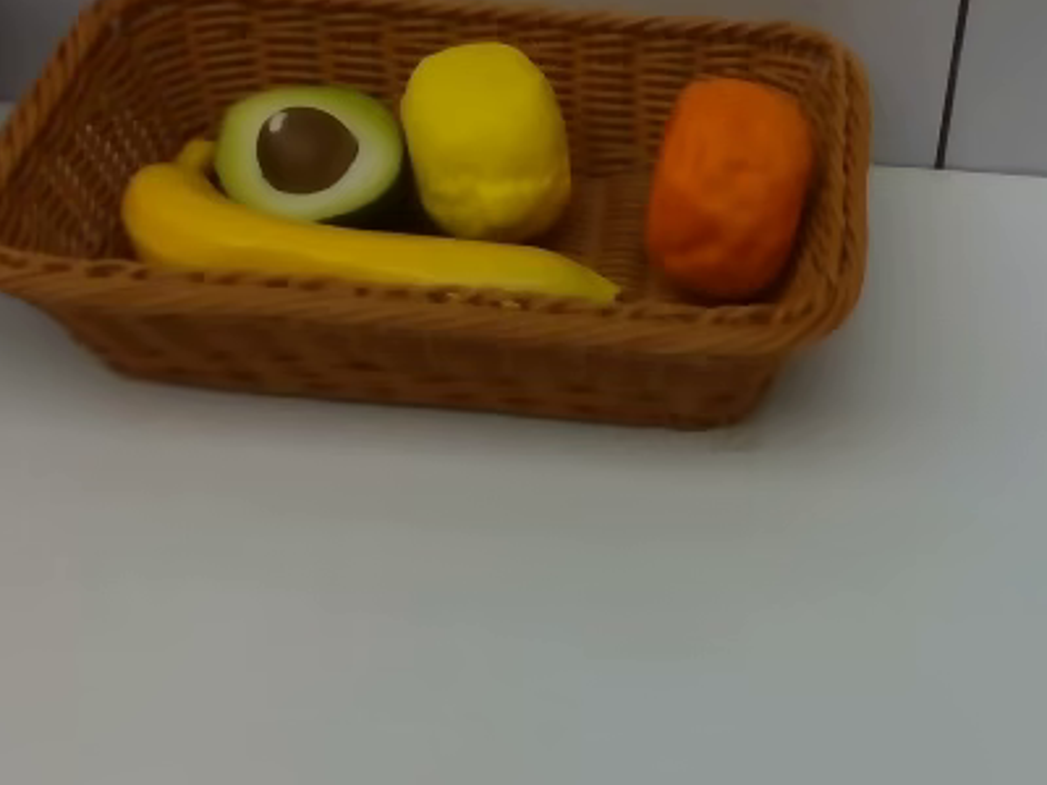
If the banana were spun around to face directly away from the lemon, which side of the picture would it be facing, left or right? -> left
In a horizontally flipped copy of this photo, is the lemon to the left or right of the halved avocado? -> left
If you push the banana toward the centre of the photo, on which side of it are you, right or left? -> left
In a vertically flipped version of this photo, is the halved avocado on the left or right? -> left
